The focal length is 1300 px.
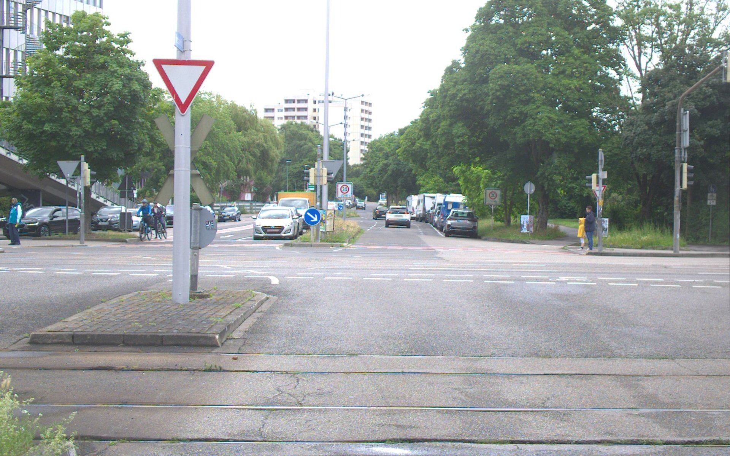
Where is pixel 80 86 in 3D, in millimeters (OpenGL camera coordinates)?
(-11150, 5381, -51576)

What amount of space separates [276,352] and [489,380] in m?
2.79

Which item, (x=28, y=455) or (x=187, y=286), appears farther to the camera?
(x=187, y=286)

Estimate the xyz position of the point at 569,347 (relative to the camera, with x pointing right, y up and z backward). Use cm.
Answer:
(223, -133, -1401)

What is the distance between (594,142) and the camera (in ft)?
212

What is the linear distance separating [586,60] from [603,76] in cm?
117

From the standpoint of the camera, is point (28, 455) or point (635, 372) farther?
point (635, 372)

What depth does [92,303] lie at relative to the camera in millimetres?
17691

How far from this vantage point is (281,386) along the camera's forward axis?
36.1 ft

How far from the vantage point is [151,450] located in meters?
8.04

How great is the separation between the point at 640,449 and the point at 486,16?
62047 millimetres

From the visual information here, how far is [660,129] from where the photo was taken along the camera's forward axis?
61303mm

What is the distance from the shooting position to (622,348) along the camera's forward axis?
1396cm

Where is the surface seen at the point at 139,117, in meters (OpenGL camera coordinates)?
(-8.81, 4.16, -51.41)

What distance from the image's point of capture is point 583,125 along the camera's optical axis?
64034mm

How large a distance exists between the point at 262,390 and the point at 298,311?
258 inches

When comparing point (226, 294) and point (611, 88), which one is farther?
point (611, 88)

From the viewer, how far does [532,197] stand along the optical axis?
3054 inches

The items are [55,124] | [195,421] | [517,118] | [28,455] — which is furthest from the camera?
[517,118]

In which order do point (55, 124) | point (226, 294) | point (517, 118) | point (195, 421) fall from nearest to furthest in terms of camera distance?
point (195, 421) → point (226, 294) → point (55, 124) → point (517, 118)

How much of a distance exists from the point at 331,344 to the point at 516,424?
491 centimetres

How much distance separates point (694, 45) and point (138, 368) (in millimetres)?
54108

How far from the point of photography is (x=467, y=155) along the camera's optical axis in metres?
68.7
